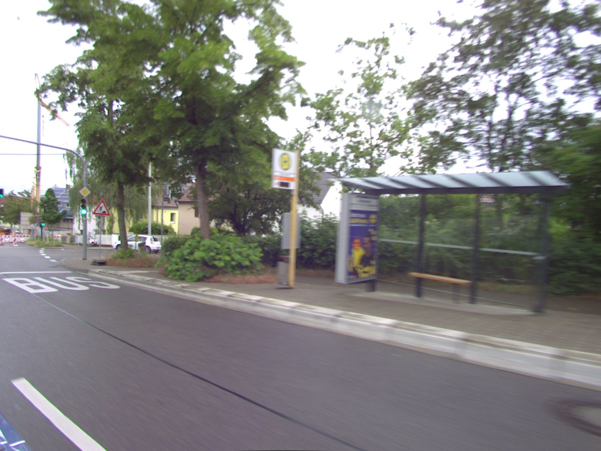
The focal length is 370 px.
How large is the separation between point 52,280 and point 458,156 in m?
12.8

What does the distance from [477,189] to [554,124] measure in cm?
461

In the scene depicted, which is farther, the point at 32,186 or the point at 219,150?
the point at 32,186

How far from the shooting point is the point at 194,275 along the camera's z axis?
1066 centimetres

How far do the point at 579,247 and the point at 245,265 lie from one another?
8595 millimetres

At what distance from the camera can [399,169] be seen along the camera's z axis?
18901mm

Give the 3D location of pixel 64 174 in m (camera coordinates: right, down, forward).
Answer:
(-24.11, -5.02, 37.19)

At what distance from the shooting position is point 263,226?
21237 millimetres

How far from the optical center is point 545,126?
11.4 meters

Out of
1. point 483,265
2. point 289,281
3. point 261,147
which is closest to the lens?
point 289,281

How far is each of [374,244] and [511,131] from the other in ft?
16.9

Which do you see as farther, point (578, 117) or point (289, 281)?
point (578, 117)

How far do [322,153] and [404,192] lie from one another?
5995 millimetres

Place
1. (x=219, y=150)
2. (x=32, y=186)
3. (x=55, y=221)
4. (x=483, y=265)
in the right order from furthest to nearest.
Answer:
1. (x=32, y=186)
2. (x=55, y=221)
3. (x=219, y=150)
4. (x=483, y=265)

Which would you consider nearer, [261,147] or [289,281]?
[289,281]

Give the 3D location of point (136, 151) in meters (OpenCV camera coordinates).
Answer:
(-7.85, -3.44, 17.53)

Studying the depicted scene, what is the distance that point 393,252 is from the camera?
469 inches

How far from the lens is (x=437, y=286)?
34.5 ft

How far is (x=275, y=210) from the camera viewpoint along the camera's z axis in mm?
20515

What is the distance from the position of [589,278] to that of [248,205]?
13.5 meters

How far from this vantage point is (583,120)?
1046 cm

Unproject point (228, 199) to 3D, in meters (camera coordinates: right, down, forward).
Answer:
(-3.48, -1.24, 17.96)

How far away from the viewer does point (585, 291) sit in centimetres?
899
